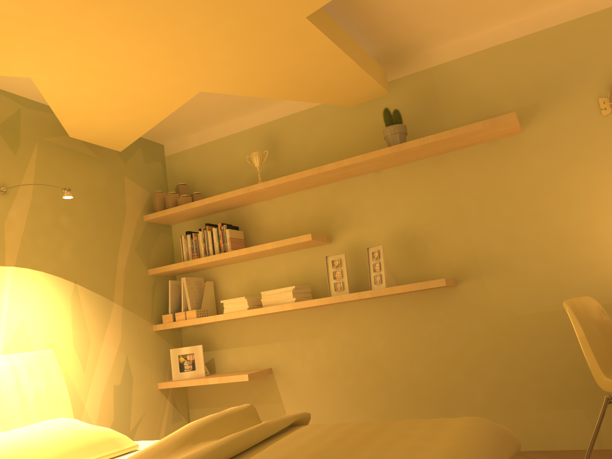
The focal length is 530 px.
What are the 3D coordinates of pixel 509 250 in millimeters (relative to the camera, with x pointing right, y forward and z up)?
(1158, 3015, -121)

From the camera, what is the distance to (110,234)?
11.7 ft

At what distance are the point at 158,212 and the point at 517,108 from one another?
248 centimetres

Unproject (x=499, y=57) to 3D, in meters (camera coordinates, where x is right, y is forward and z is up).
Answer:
(1.15, 3.14, 1.02)

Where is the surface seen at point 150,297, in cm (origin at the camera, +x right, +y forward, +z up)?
(-111, 380, -49)

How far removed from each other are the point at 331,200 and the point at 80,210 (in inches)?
63.9

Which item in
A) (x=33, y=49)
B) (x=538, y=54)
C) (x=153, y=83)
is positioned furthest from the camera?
(x=538, y=54)

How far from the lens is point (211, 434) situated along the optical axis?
7.04ft

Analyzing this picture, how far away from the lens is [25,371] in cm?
274

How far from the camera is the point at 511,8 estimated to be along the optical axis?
2958mm

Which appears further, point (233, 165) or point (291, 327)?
point (233, 165)

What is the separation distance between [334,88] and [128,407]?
239 cm

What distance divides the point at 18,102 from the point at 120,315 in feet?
4.77

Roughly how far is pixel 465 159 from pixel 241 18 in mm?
1605

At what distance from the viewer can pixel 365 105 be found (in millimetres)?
3503

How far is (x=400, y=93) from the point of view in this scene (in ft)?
11.2

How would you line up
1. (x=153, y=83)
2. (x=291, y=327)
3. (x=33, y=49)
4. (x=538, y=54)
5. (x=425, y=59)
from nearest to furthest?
(x=33, y=49), (x=153, y=83), (x=538, y=54), (x=425, y=59), (x=291, y=327)

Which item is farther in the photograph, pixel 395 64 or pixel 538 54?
pixel 395 64

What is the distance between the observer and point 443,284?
287 centimetres

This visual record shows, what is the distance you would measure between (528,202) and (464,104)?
709 mm

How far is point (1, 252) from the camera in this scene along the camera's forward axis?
9.40ft

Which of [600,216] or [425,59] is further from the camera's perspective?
[425,59]

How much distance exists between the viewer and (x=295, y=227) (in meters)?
3.66
